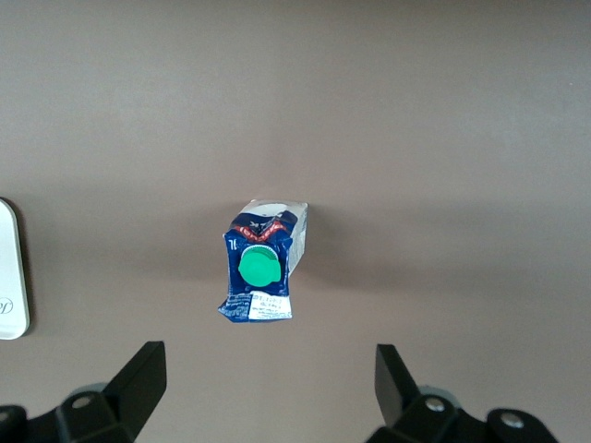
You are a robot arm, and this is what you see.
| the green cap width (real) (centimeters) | 3.4 |
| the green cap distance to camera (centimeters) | 28.8 |
